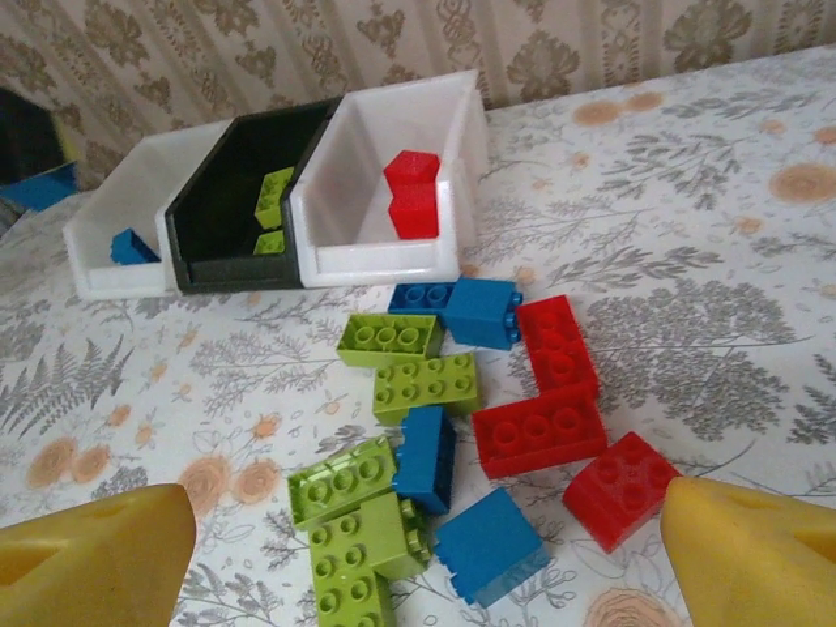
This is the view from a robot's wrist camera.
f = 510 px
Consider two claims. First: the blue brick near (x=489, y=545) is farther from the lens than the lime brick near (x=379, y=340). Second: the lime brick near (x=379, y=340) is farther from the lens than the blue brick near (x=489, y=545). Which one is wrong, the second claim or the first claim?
the first claim
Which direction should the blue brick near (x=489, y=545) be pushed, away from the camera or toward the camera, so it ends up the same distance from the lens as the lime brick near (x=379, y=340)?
away from the camera
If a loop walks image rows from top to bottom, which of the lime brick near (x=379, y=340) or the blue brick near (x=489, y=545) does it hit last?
the blue brick
